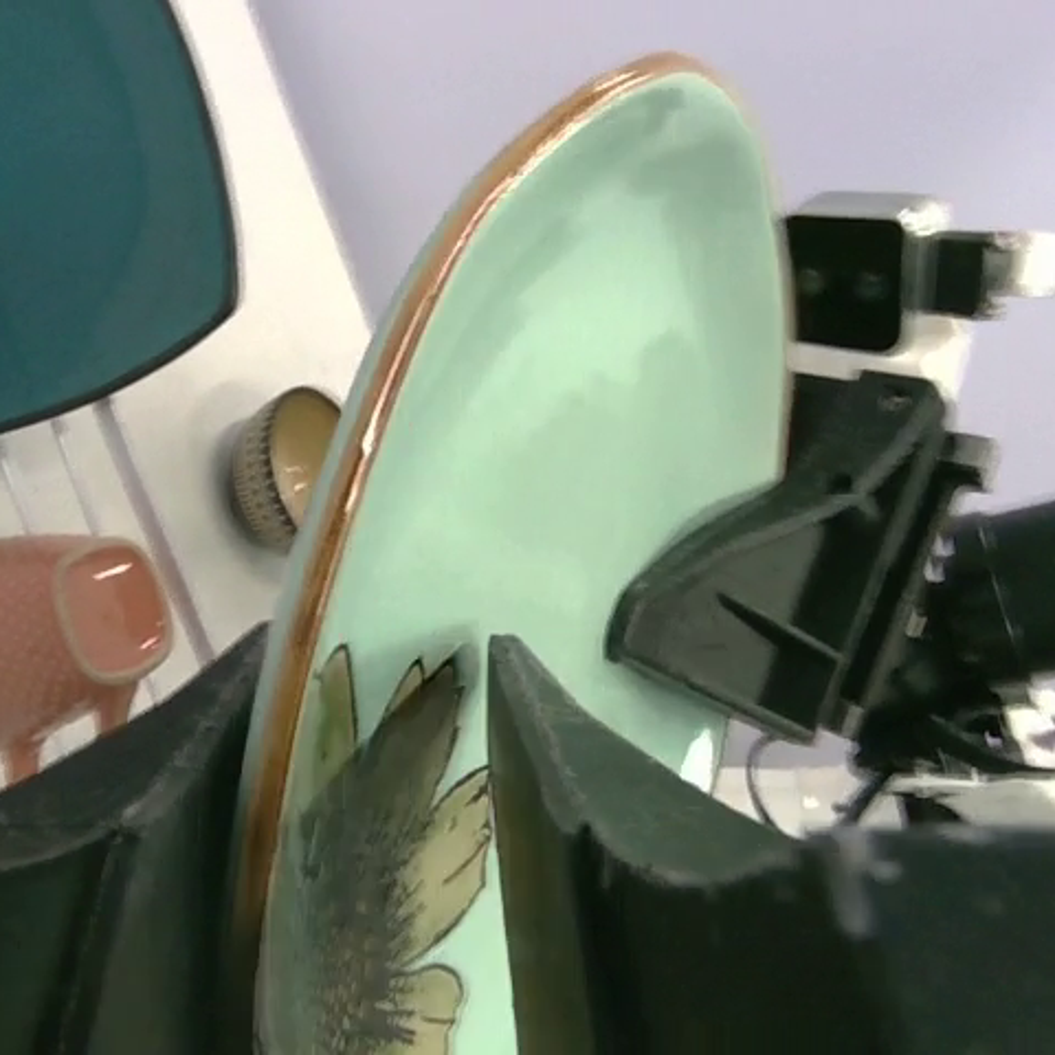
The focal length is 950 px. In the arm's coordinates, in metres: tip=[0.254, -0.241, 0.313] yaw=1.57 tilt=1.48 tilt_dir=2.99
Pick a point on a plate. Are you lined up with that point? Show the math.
Plate: pixel (565, 407)
Going straight down, the gripper lands at: (388, 647)
Gap right in the image ≈ 0.012 m
Gap up in the image ≈ 0.043 m
Image right, in the arm's axes = (cos(yaw), sin(yaw)) = (cos(1.57), sin(1.57)) = (0.001, 1.000)
Image up, in the arm's axes = (-sin(yaw), cos(yaw)) = (-1.000, 0.001)
Move = gap right × image right + gap up × image up = 0.012 × (0.001, 1.000) + 0.043 × (-1.000, 0.001) = (-0.043, 0.012) m
New position = tip + move = (0.254, -0.241) + (-0.043, 0.012) = (0.211, -0.229) m
Length of the move = √((-0.043)² + 0.012²) = 0.045 m
Lined up (within 0.02 m)? 0.045 ≥ 0.02, so no
